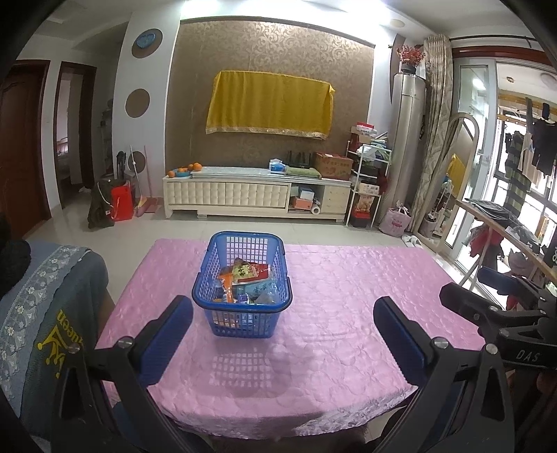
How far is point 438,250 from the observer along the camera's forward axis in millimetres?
1772

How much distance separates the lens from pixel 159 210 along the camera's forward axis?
1.908 meters

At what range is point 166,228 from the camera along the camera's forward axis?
1.624m

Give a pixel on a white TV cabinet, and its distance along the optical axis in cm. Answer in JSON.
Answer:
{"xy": [251, 195], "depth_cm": 182.6}

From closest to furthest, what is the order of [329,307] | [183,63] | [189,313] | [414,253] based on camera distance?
[189,313] → [329,307] → [414,253] → [183,63]

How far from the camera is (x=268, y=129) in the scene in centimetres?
182.2

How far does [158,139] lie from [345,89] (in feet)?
6.375

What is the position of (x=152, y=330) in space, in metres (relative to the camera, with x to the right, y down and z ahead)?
(-0.055, 0.041, 0.072)

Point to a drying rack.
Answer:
[505,237]

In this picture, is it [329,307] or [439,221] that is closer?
[329,307]

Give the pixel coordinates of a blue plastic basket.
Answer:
(209, 296)

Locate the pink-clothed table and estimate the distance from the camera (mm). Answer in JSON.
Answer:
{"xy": [348, 296], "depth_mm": 569}

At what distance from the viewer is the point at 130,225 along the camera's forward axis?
1.579 m

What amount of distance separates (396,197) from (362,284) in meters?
1.706

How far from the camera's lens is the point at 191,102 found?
1.636m

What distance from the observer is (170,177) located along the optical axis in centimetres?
163.0

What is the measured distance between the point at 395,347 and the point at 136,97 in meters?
2.478

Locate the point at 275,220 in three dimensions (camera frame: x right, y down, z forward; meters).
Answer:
(-0.057, -0.123, 1.970)

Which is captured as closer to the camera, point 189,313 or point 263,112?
point 189,313

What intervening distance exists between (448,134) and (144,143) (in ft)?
10.255

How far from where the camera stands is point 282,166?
5.941 ft

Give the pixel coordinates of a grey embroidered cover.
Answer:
(45, 314)
